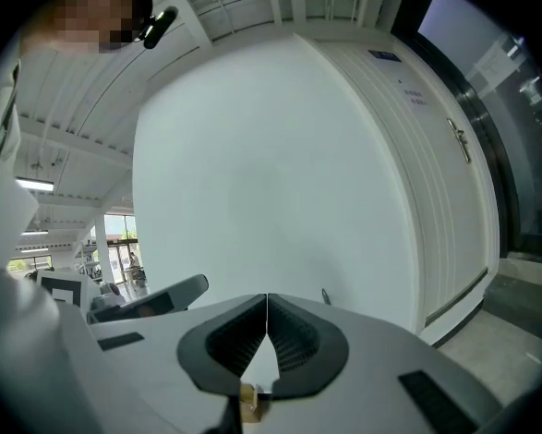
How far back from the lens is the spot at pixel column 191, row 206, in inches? ~25.8 in
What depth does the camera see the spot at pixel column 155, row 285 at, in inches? ~26.3 in
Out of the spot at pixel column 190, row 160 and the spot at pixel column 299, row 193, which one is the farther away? The spot at pixel column 190, row 160
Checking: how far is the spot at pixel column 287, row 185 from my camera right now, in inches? ~22.7 in
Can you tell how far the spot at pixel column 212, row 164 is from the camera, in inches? ~25.4 in
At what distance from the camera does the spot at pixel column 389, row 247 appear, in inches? ~19.4 in
